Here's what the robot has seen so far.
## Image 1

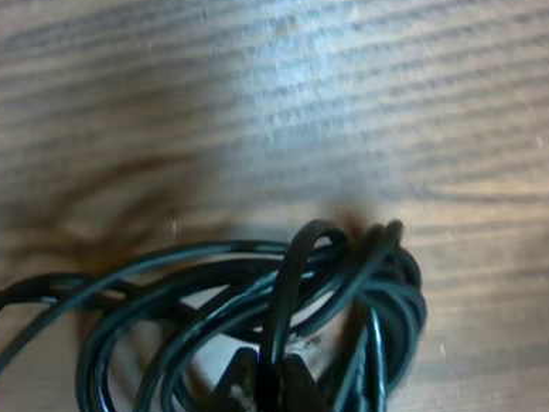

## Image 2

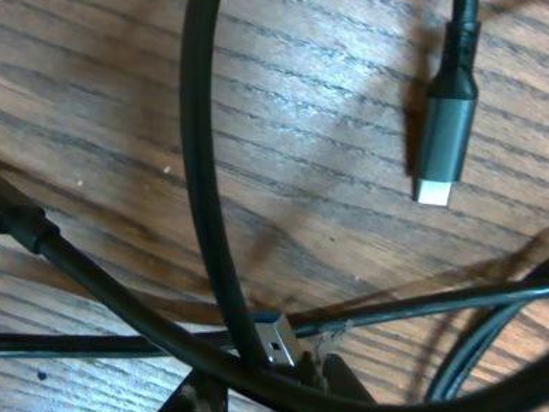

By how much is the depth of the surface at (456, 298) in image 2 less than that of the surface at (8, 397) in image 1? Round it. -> 4 centimetres
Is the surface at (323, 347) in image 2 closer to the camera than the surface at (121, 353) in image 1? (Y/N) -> Y
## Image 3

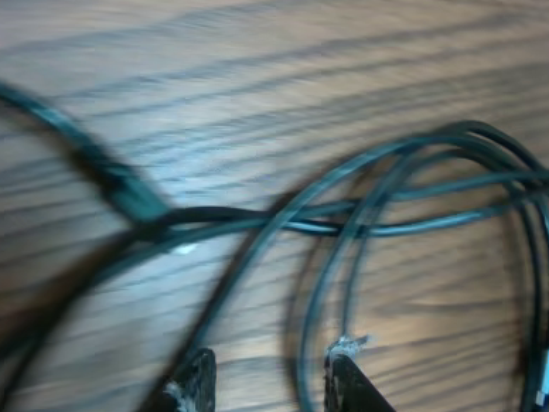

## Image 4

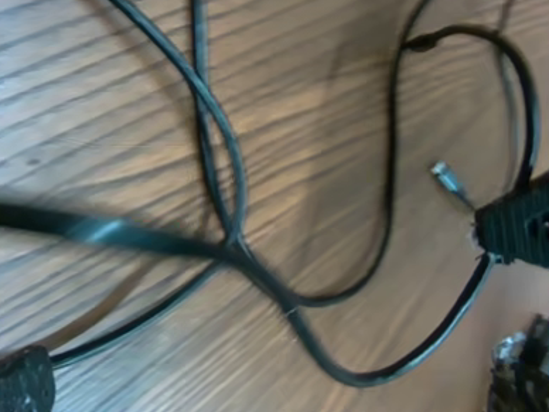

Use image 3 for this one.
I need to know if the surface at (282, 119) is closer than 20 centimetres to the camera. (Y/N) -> Y
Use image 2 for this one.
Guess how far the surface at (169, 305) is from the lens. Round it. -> 11 centimetres
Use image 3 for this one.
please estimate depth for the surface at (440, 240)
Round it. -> 18 centimetres
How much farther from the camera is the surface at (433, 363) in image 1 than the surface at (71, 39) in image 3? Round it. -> 5 centimetres
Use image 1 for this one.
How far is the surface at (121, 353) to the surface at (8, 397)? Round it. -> 4 centimetres
